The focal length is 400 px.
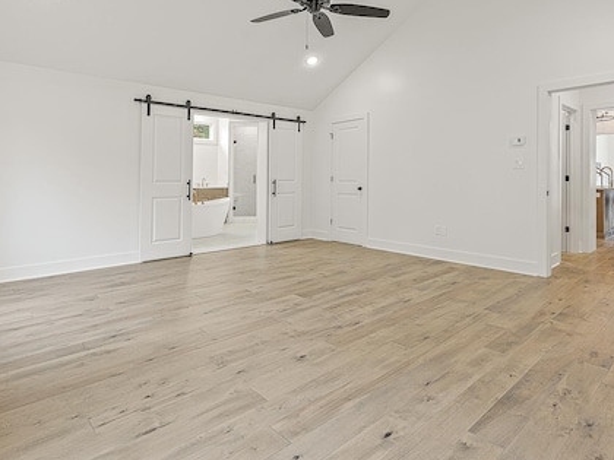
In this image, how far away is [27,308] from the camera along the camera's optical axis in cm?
389

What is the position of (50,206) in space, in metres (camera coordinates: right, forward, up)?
(-2.96, 5.14, 0.30)

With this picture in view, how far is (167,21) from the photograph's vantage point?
4.64 meters

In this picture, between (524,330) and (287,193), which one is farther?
(287,193)

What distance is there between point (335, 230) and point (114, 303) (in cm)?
399

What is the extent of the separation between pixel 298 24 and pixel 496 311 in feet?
14.1

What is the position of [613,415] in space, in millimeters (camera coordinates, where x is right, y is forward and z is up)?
(1443, 1750, -874)

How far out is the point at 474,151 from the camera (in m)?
4.78

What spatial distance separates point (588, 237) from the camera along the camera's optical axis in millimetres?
5462

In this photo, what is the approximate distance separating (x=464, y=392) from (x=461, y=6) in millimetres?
4788

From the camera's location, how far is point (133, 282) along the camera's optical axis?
184 inches

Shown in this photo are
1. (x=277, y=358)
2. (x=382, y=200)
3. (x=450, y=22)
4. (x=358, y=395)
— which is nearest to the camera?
(x=358, y=395)

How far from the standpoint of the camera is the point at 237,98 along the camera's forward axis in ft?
21.3

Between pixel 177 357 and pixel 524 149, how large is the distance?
406cm

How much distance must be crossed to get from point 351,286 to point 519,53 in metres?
3.34

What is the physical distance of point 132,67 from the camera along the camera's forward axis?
527 cm

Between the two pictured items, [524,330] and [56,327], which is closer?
[524,330]

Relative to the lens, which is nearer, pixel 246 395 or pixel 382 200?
pixel 246 395

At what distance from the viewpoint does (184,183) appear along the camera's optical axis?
607 centimetres

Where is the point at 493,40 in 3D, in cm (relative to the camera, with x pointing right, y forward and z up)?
(231, 446, 235)

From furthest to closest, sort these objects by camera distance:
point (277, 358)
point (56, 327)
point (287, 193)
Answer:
point (287, 193) > point (56, 327) > point (277, 358)

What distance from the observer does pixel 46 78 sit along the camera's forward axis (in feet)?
16.4

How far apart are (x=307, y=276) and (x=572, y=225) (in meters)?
4.10
